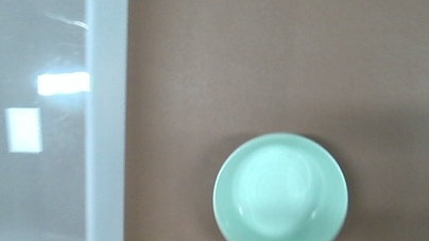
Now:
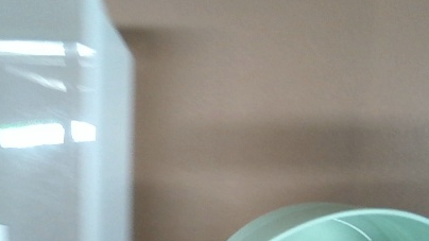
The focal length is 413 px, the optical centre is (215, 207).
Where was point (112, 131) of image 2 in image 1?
[104, 31]
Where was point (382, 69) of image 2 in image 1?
out of view
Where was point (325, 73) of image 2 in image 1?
out of view
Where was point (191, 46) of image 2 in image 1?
out of view
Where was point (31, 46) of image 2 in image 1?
out of view
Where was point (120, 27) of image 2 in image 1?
out of view
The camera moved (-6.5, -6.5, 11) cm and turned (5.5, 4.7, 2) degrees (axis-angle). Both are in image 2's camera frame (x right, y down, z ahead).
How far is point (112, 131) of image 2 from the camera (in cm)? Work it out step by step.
Same point in image 1: (104, 31)
Lens distortion: small
Corrected for the turn = (104, 31) rotated by (-5.5, -4.7, -2) degrees = (66, 77)
Disparity in y = 77 − 131 = -54 px
Pixels from centre = 77 − 207 = -130 px
Depth = (focal length × move down − pixels from centre × move ahead) ÷ disparity = (413 × (-6.5) − (-130) × 11) ÷ (-54) = (-2684.5 − (-1430)) ÷ (-54) = -1254.5 ÷ (-54) = 23.2 cm
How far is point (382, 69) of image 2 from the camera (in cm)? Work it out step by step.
Same point in image 1: out of view, so can't triangulate
Depth ≈ 27.4 cm
